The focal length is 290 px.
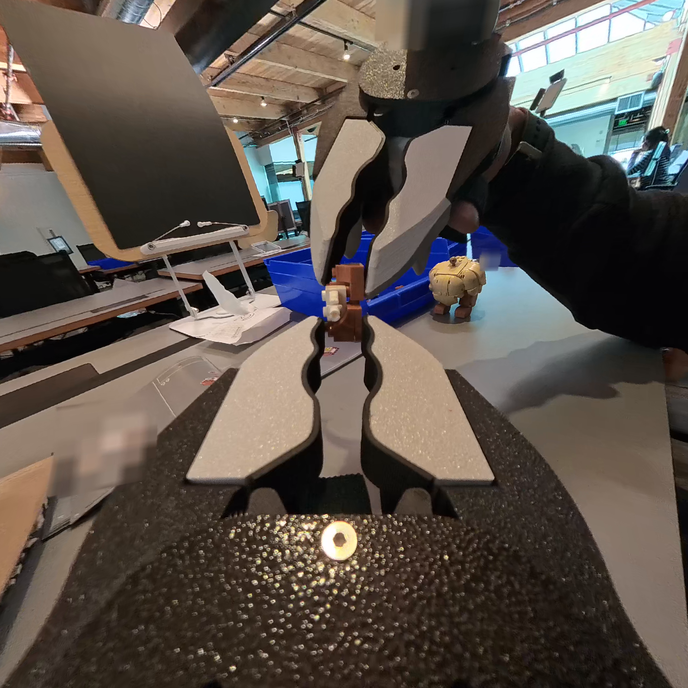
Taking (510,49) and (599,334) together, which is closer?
(510,49)

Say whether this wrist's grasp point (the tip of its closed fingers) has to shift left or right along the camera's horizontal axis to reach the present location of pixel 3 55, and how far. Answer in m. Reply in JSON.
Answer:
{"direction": "left", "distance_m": 4.143}

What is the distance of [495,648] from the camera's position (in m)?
0.038

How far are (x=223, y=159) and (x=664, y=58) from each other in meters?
6.899

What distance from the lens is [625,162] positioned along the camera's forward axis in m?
3.977

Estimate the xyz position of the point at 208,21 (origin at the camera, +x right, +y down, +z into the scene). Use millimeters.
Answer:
(-1246, -2965, 2652)

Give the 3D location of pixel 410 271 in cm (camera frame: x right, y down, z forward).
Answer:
(12.9, -14.2, 56.1)

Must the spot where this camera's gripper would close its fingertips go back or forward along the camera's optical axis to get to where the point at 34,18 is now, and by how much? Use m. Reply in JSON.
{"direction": "forward", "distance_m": 0.338}

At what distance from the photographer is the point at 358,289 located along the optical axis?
133mm

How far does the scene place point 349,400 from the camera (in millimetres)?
296

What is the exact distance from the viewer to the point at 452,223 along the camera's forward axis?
0.506ft

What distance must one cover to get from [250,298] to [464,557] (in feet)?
2.282

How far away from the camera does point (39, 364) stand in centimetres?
140.3

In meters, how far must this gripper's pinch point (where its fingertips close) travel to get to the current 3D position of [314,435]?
0.079

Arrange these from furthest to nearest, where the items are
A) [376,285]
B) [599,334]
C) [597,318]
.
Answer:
[599,334] → [597,318] → [376,285]

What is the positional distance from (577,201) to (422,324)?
0.235 metres

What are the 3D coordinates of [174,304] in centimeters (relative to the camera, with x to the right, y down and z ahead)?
(-97.5, -22.8, 166.2)

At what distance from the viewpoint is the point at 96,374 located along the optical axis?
0.445 metres

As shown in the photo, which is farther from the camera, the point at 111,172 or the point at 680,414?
the point at 111,172

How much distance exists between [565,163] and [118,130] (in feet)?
2.270

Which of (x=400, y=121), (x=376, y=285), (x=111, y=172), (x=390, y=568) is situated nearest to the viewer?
(x=390, y=568)

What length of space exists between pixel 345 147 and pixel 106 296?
2197 mm

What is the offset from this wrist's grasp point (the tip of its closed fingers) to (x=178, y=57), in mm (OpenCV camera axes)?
(-348, -591, 464)

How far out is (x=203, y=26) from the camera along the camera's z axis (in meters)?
2.717

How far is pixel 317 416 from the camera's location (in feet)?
0.253

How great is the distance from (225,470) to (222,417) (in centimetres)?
1.6
